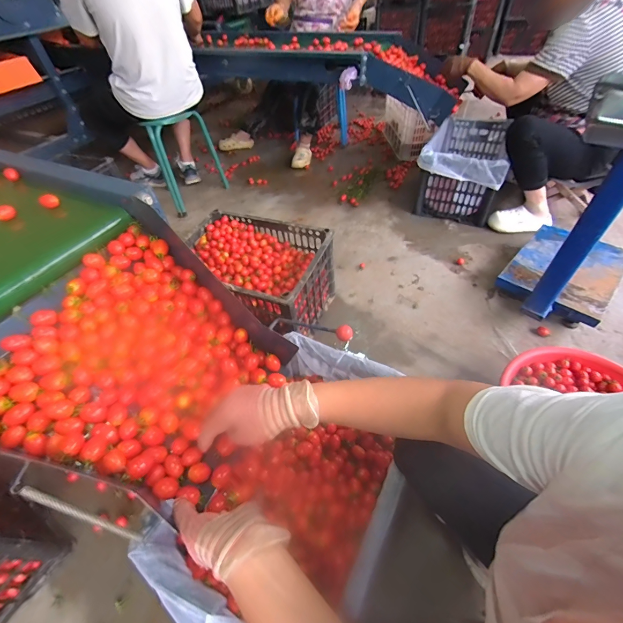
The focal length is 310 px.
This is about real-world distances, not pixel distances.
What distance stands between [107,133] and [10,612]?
1871 mm

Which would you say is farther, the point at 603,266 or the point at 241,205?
the point at 241,205

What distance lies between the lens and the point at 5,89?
1569mm

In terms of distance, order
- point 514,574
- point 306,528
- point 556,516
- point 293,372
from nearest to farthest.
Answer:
point 556,516 → point 514,574 → point 306,528 → point 293,372

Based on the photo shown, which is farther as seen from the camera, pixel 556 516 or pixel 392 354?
pixel 392 354

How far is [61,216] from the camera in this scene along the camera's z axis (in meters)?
0.601

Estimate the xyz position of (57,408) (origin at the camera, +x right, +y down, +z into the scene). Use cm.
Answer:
(-33.9, 12.9, 41.3)

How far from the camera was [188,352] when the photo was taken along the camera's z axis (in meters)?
0.493

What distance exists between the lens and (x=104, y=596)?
65.8 cm

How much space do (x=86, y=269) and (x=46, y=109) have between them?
6.847ft

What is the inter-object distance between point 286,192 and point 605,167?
4.580ft

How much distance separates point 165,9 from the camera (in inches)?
43.78

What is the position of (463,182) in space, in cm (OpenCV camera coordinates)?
(63.9, -54.5, 130.2)

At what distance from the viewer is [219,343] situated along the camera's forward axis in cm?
51.5

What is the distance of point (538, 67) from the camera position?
1114mm

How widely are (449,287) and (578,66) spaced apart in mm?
883

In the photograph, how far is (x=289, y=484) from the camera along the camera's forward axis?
1.836 ft

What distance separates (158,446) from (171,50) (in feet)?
4.766

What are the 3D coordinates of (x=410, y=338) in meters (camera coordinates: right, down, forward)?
(0.338, 0.092, 1.051)

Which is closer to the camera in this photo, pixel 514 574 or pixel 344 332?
pixel 514 574

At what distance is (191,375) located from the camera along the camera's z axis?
48.4 centimetres

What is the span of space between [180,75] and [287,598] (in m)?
1.677

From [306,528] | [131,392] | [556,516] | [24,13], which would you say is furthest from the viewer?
[24,13]
